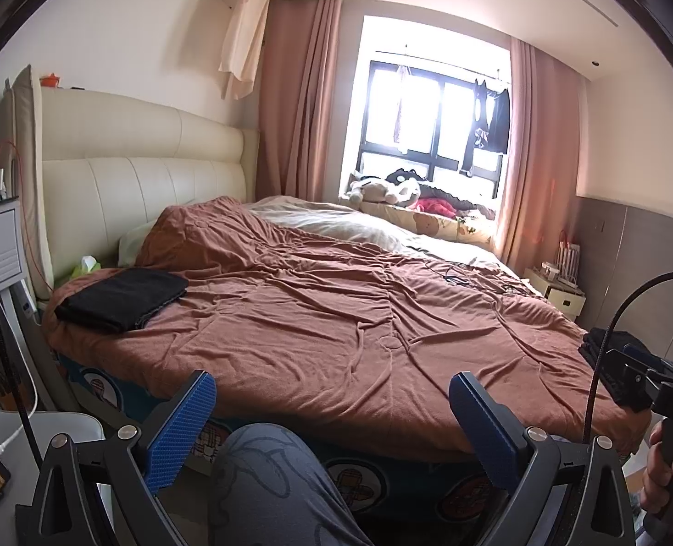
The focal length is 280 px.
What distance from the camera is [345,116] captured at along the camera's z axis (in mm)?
1596

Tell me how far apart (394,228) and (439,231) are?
46.8 centimetres

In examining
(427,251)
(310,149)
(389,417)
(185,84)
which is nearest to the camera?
(389,417)

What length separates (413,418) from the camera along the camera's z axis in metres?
0.37

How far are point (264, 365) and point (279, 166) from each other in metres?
1.73

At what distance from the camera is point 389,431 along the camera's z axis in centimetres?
36.3

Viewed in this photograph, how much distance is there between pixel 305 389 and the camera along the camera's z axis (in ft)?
1.36

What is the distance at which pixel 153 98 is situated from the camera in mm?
867

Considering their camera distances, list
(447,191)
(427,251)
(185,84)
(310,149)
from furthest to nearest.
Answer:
(447,191), (310,149), (427,251), (185,84)

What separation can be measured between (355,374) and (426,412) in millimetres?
144

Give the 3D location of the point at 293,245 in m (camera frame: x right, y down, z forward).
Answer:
(-0.191, -0.122, 1.240)

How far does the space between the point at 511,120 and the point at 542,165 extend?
1.330ft

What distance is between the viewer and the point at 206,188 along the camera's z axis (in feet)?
4.50

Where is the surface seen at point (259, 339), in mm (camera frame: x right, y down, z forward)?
(-153, 133, 538)

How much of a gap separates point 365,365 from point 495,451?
43.8 centimetres

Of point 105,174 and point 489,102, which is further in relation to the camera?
point 489,102

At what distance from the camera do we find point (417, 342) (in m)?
0.60

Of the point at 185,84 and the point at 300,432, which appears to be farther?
the point at 185,84

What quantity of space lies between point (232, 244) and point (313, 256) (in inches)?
12.87

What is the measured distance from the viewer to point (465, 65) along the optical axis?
172.9cm

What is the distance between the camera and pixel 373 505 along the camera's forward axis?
0.42 metres

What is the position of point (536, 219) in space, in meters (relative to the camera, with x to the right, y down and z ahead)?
(1.479, -0.421, 1.678)

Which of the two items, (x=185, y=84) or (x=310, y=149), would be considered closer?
(x=185, y=84)
